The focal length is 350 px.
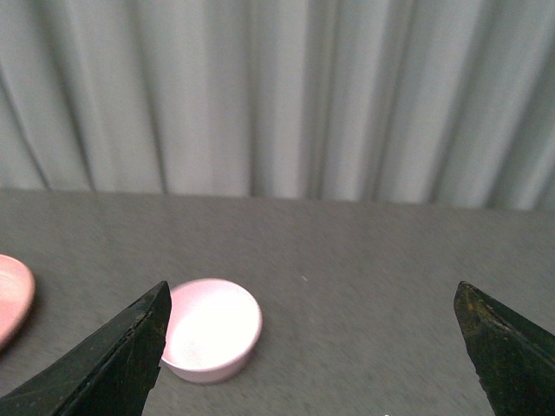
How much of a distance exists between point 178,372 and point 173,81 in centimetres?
45.7

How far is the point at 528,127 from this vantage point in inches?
24.73

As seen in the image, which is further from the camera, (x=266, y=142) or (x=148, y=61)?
(x=266, y=142)

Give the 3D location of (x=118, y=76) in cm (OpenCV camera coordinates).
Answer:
(-26.1, -22.2, 56.1)

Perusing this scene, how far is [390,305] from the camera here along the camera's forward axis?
468 millimetres

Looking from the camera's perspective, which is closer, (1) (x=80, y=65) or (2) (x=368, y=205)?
(1) (x=80, y=65)

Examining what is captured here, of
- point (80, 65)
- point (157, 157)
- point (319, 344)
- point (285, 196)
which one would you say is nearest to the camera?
point (319, 344)

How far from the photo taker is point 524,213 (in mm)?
674

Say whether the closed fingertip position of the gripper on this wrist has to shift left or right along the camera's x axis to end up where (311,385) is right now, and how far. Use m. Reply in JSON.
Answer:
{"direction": "right", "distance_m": 0.029}

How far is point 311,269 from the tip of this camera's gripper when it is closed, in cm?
42.9

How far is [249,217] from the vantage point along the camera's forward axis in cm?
63.4

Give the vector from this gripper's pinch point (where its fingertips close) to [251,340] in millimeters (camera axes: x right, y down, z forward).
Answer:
(-37, 115, 270)

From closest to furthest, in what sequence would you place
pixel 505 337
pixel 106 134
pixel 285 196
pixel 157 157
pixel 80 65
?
1. pixel 505 337
2. pixel 80 65
3. pixel 106 134
4. pixel 157 157
5. pixel 285 196

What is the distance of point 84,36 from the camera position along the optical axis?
52.0 centimetres

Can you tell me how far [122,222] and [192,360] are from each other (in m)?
0.32

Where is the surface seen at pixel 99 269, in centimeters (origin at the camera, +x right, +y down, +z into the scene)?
(-26.6, 8.5, 51.1)

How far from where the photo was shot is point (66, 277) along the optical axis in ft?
1.62

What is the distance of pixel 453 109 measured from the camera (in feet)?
2.03

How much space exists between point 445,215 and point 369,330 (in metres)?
0.34

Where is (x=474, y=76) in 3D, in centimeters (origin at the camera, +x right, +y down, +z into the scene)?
(34.8, -24.0, 60.5)

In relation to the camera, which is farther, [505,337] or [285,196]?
[285,196]

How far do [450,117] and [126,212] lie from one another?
619 mm

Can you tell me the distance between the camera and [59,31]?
1.783ft

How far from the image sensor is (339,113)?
648mm

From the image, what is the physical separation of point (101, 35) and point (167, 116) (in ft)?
0.51

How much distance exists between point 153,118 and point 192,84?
10.2cm

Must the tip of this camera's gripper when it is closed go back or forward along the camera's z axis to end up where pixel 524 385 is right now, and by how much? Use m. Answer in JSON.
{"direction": "back", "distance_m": 0.026}
